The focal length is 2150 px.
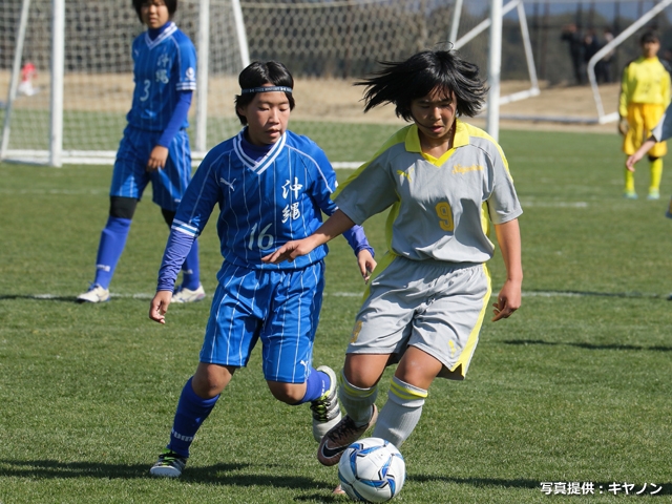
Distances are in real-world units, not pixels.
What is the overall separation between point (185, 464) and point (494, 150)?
67.3 inches

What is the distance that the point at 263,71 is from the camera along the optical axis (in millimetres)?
7930

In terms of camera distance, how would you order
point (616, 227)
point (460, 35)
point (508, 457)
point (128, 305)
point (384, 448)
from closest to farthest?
point (384, 448)
point (508, 457)
point (128, 305)
point (616, 227)
point (460, 35)

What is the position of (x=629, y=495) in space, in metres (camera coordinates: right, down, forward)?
(1.03, 0.85, 7.54)

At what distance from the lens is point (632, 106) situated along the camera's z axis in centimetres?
2897

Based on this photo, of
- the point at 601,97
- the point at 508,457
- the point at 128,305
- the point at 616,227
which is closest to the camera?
the point at 508,457

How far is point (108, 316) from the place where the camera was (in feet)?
45.2

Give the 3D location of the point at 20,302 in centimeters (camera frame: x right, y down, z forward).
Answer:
(-212, 34, 1445)

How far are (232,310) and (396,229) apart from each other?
687mm

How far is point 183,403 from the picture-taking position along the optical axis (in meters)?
8.04

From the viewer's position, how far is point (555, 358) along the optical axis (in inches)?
472

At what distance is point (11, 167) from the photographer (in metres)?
34.3

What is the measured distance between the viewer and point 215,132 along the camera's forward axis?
39.6 m

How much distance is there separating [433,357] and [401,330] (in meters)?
0.22

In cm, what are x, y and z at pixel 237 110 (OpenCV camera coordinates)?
(-37, -54, 817)

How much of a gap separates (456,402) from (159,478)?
105 inches

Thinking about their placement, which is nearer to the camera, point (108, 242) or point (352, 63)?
point (108, 242)

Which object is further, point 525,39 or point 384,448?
point 525,39

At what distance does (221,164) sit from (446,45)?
979mm

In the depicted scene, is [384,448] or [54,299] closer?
[384,448]

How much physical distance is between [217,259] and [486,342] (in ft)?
20.8

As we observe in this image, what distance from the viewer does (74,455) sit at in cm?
837

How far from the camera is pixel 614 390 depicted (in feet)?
35.0
